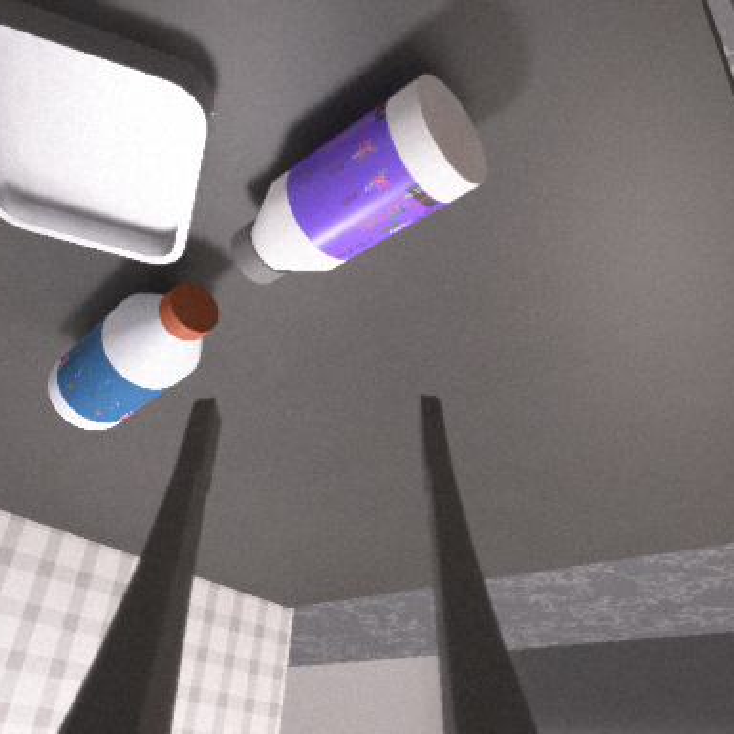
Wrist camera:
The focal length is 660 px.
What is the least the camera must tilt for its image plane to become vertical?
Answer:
33°.
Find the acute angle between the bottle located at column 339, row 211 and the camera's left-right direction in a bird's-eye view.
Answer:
41°.
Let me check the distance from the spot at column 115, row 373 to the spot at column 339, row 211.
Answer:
18 cm.
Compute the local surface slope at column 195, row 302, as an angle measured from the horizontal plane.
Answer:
90°.
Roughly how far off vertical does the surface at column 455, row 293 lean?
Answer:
90°.
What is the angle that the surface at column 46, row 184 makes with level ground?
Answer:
0°.
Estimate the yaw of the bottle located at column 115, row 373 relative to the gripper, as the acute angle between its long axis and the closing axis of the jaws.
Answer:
46°.
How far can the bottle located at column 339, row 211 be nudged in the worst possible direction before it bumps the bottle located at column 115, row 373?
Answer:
5 cm.
